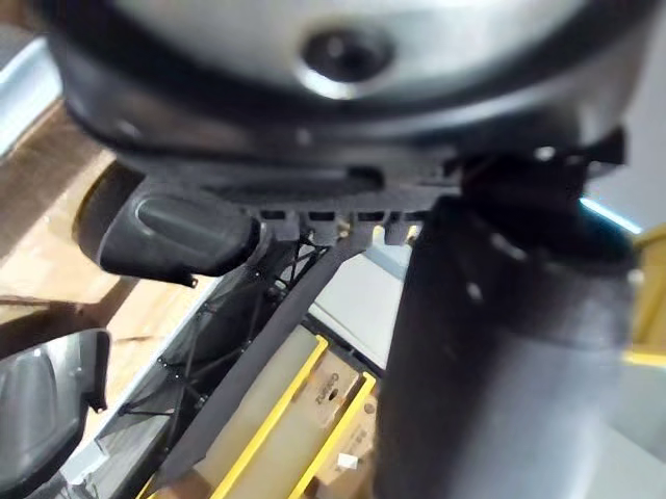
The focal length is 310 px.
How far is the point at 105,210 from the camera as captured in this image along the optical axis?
0.273m

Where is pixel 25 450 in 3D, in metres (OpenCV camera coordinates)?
(-0.393, 0.223, 0.369)

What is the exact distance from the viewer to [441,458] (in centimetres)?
5.5

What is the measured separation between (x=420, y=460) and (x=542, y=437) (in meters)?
0.022

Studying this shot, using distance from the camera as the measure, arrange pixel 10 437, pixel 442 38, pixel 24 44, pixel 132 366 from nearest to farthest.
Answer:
pixel 442 38 → pixel 24 44 → pixel 10 437 → pixel 132 366

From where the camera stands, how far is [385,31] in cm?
3.7

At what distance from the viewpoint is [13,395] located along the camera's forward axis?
304mm

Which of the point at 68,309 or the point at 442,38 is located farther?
the point at 68,309

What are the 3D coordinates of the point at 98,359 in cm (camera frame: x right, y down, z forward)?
(-30.7, 11.3, 38.5)

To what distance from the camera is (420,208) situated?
0.241 ft

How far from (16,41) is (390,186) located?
1.036 feet

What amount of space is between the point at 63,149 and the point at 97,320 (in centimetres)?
22.0

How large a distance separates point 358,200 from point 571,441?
0.186 ft

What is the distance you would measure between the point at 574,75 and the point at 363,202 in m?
0.042

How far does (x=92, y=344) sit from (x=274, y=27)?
1.473ft

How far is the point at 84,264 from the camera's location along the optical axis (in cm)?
32.5

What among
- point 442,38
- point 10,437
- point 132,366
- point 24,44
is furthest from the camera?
point 132,366

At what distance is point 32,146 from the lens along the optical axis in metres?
0.261

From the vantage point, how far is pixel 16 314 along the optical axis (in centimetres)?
28.8

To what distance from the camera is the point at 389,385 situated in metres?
0.066

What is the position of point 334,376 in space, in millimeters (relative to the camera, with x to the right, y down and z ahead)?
(-70, 613, 1750)

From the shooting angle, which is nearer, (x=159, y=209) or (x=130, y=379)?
(x=159, y=209)
